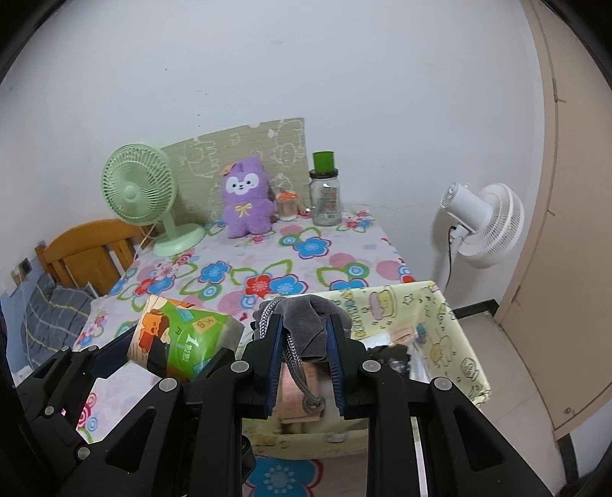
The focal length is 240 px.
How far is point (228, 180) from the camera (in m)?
0.586
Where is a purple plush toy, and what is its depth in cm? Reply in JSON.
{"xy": [245, 199], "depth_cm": 57.0}
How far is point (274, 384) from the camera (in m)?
0.075
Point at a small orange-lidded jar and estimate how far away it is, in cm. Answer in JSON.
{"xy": [288, 207], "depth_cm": 62.8}
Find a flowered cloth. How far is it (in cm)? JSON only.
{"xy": [268, 268], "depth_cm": 46.9}
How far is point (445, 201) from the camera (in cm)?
60.3
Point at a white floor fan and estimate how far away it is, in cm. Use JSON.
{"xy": [482, 226], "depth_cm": 54.6}
